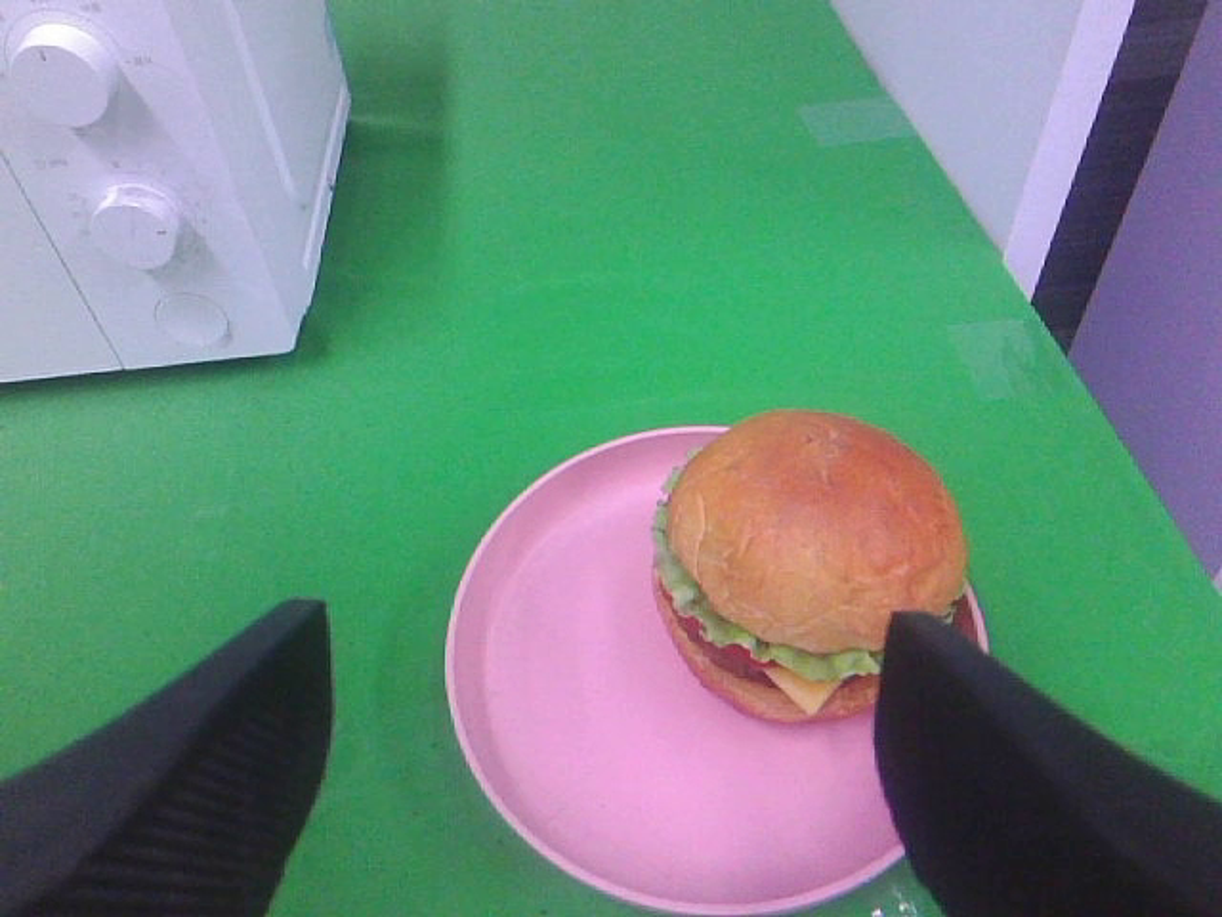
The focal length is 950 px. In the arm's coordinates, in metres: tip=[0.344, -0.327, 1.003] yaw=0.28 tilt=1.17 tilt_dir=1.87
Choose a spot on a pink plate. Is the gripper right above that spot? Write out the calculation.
Pink plate: at (564, 734)
Spot straight below the gripper: below the image
Error right in the image ~ -0.025 m
Error up in the image ~ 0.117 m
Image right, in the arm's axes = (cos(yaw), sin(yaw)) = (cos(0.28), sin(0.28)) = (0.961, 0.276)
Image up, in the arm's axes = (-sin(yaw), cos(yaw)) = (-0.276, 0.961)
Move = error right * image right + error up * image up = -0.025 * (0.961, 0.276) + 0.117 * (-0.276, 0.961) = (-0.056, 0.106) m
Goal = tip + move = (0.344, -0.327) + (-0.056, 0.106) = (0.288, -0.221) m
Length of the move = sqrt((-0.056)**2 + 0.106**2) = 0.120 m
Lined up (within 0.02 m)? 0.120 >= 0.02, so no
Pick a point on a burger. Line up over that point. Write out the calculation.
Burger: at (812, 554)
Spot straight below the gripper: below the image
Error right in the image ~ 0.062 m
Error up in the image ~ 0.127 m
Image right, in the arm's axes = (cos(yaw), sin(yaw)) = (cos(0.28), sin(0.28)) = (0.961, 0.276)
Image up, in the arm's axes = (-sin(yaw), cos(yaw)) = (-0.276, 0.961)
Move = error right * image right + error up * image up = 0.062 * (0.961, 0.276) + 0.127 * (-0.276, 0.961) = (0.025, 0.139) m
Goal = tip + move = (0.344, -0.327) + (0.025, 0.139) = (0.369, -0.188) m
Length of the move = sqrt(0.025**2 + 0.139**2) = 0.141 m
Already lined up (within 0.02 m)? 0.141 >= 0.02, so no
